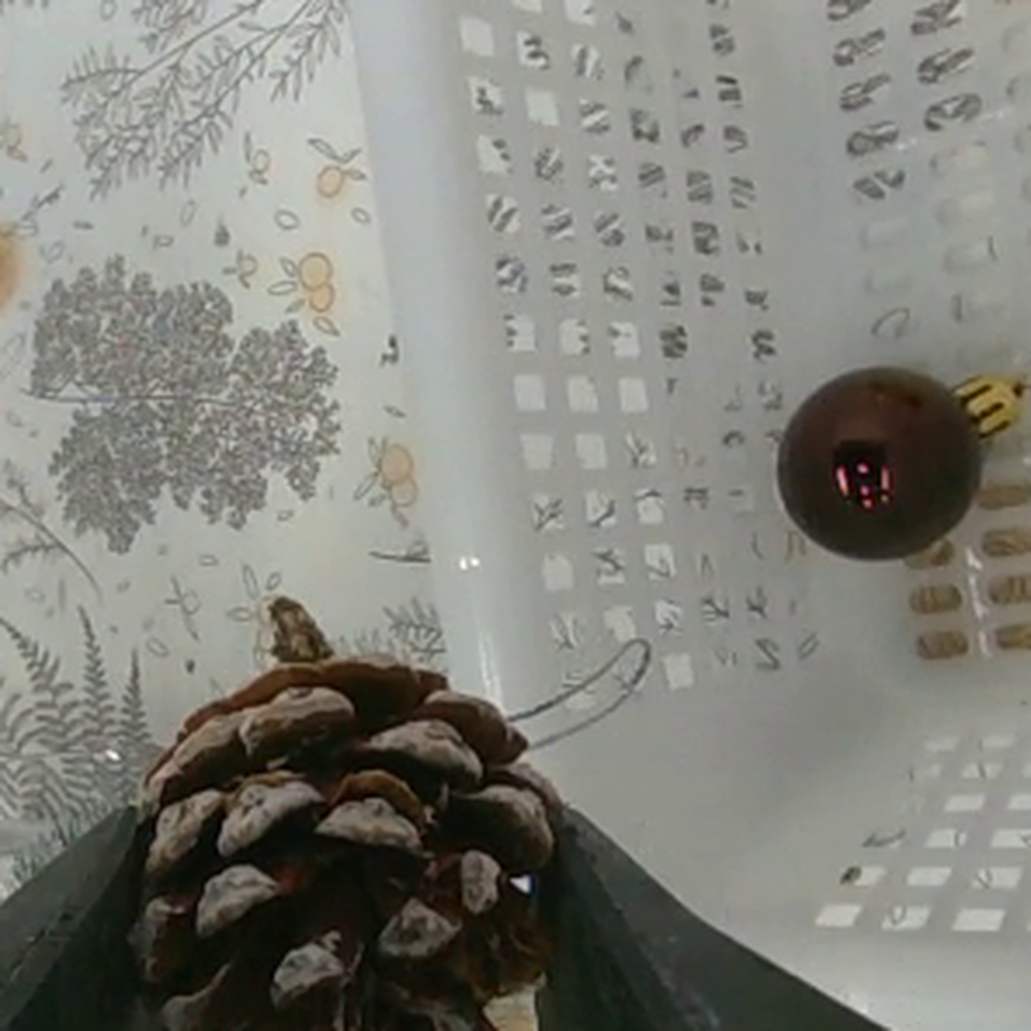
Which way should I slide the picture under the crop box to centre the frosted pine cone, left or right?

right

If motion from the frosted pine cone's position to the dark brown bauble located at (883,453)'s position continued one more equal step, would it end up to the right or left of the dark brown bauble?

right

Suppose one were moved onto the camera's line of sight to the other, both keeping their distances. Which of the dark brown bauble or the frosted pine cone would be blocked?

the dark brown bauble

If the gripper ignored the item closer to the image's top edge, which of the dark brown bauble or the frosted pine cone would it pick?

the frosted pine cone

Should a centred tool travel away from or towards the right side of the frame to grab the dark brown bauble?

towards

